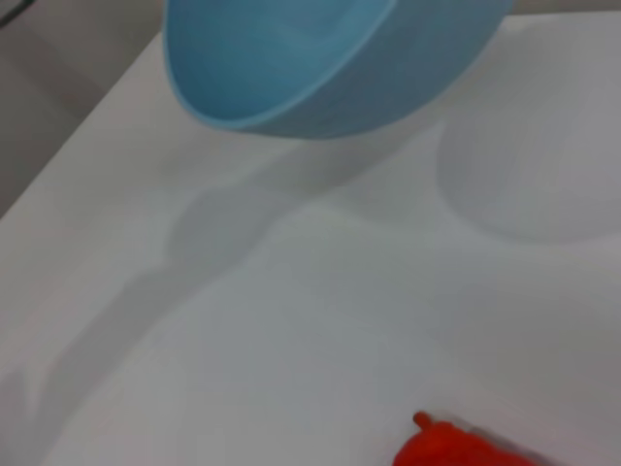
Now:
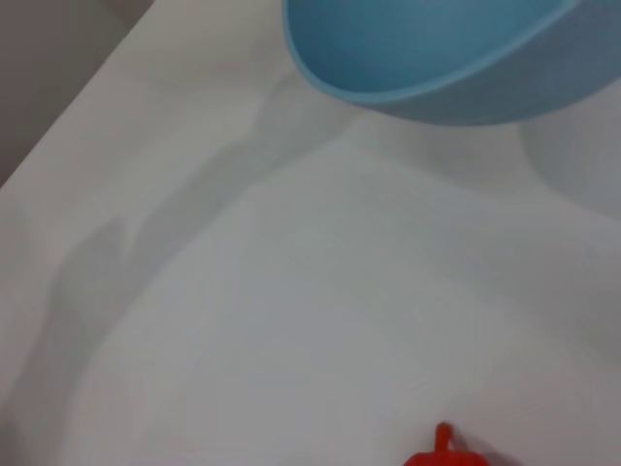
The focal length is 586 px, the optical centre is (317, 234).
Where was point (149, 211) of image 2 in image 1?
[84, 338]
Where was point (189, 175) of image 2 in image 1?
[127, 298]
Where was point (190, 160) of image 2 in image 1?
[129, 281]
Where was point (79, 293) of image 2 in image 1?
[6, 433]
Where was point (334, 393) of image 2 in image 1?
out of view
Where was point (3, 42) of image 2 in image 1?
out of view
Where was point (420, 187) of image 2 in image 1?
[366, 323]
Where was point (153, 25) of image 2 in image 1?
[93, 132]
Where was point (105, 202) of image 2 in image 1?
[37, 326]
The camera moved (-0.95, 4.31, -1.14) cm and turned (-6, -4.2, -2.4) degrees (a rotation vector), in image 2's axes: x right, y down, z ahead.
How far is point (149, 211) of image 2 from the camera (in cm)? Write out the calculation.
Same point in image 1: (84, 338)
Lens distortion: small
Corrected for the turn = (84, 338) rotated by (6, 4.2, 2.4) degrees = (132, 265)
Parallax in y = 265 − 211 = 54 px
Pixels from centre = 265 − 234 = 31 px
Depth = (focal length × move down − pixels from centre × move ahead) / parallax = (586 × 4.31 − 31 × (-1.14)) / 54 = (2525.66 − (-35.34)) / 54 = 2561 / 54 = 47.4 cm
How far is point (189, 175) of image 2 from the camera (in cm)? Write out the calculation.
Same point in image 1: (127, 298)
Lens distortion: small
Corrected for the turn = (127, 298) rotated by (6, 4.2, 2.4) degrees = (173, 229)
Parallax in y = 229 − 175 = 54 px
Pixels from centre = 229 − 234 = -5 px
Depth = (focal length × move down − pixels from centre × move ahead) / parallax = (586 × 4.31 − (-5) × (-1.14)) / 54 = (2525.66 − 5.7) / 54 = 2519.96 / 54 = 46.7 cm
